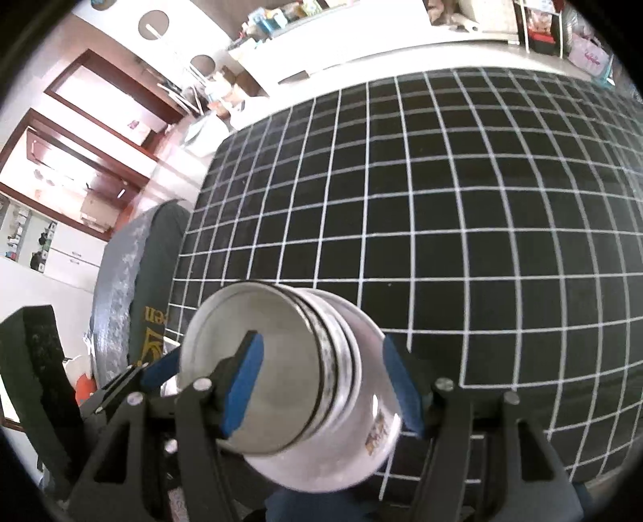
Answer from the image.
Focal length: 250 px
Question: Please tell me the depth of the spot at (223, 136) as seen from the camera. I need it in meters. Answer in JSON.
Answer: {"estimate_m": 1.364}

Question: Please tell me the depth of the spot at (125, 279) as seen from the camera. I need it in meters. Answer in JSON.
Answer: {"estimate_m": 0.555}

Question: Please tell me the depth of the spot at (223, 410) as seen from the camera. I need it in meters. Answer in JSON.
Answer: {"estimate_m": 0.068}

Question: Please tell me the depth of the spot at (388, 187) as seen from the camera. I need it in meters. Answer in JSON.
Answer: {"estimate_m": 0.253}

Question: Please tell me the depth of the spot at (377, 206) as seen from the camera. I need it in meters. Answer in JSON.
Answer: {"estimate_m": 0.253}

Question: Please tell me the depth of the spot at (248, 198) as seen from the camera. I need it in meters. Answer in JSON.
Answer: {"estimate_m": 0.360}

